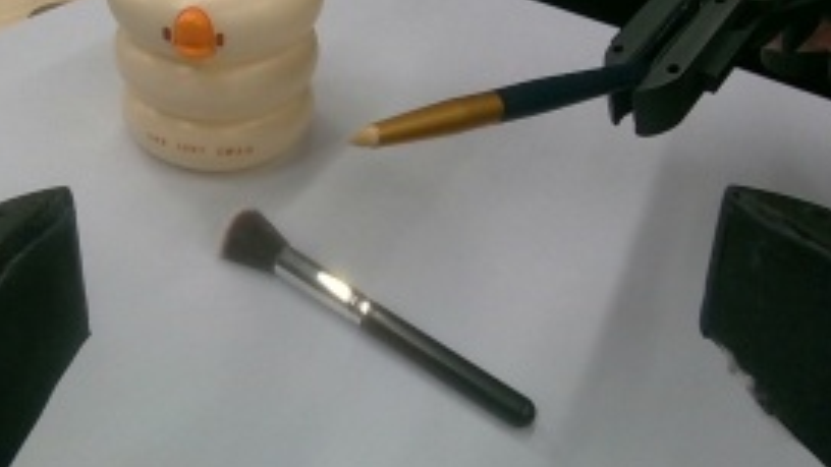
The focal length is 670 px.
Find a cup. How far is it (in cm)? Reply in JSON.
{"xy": [215, 65], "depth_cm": 29.6}
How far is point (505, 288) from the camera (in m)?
0.300
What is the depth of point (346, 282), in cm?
29.4
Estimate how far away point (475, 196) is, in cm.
34.6
